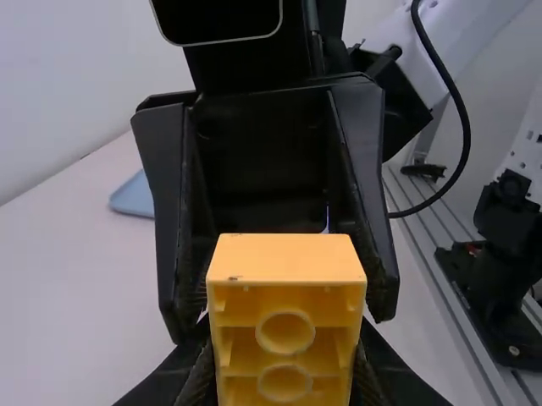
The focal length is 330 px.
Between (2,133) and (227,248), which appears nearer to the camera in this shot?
(227,248)

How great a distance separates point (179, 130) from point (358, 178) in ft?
0.20

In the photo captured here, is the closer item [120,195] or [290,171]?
[290,171]

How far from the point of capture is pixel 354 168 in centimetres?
9.8

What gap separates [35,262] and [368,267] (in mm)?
472

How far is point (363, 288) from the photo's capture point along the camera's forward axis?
0.214 ft

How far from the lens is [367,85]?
0.392 feet

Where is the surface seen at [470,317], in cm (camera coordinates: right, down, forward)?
(24.4, 14.2, 41.5)

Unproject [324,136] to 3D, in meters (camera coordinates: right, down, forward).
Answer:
(0.019, -0.028, 0.134)

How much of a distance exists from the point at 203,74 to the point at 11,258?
43.3 centimetres

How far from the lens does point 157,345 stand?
1.121ft

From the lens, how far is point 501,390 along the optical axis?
0.35 meters

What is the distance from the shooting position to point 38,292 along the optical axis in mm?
377

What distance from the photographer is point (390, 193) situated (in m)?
0.73

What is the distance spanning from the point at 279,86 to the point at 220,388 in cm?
10.7

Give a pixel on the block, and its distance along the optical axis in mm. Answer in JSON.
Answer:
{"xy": [285, 314], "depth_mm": 67}

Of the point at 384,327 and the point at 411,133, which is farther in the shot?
the point at 384,327

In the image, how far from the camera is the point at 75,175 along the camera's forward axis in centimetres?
62.7
